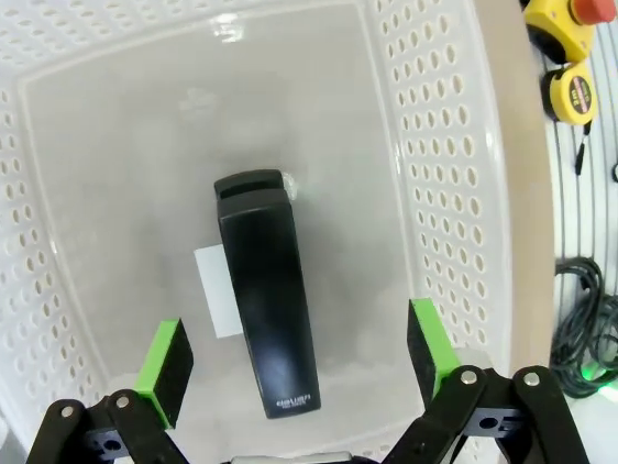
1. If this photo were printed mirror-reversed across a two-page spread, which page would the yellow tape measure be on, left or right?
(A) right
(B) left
(B)
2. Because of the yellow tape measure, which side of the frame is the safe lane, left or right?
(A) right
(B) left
(B)
